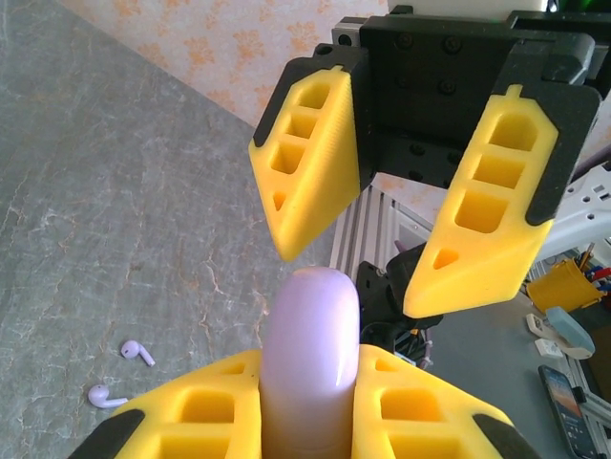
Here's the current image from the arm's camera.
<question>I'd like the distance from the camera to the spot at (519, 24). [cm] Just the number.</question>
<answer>12.1</answer>
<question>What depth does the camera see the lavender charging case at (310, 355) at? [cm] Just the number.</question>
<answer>7.2</answer>
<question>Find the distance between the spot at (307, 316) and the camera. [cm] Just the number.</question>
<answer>7.6</answer>
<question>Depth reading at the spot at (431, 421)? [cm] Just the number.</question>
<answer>6.8</answer>
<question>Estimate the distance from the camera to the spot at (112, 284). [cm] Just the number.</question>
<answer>38.1</answer>
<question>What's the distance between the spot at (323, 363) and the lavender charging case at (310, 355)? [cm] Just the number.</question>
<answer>0.3</answer>
